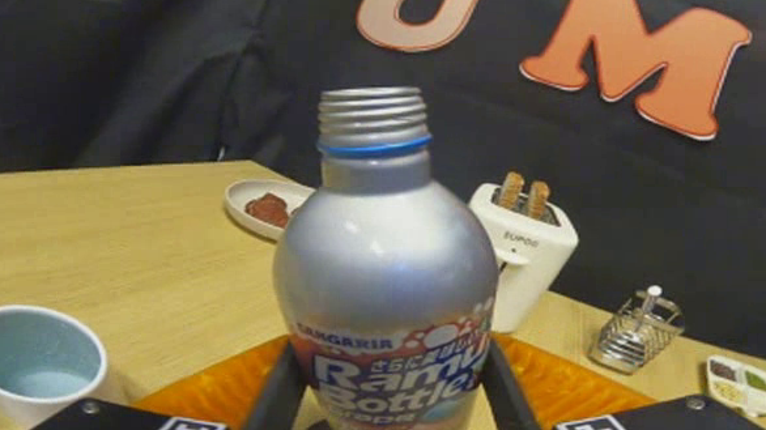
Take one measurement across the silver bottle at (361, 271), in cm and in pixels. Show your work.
Real size ≈ 6.0 cm
Edges: (273, 260), (495, 290)
Size in pixels = sqrt((495 - 273)^2 + (290 - 260)^2) = 224 px
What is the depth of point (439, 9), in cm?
69.9
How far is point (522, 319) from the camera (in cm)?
46.4
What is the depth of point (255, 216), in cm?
54.4
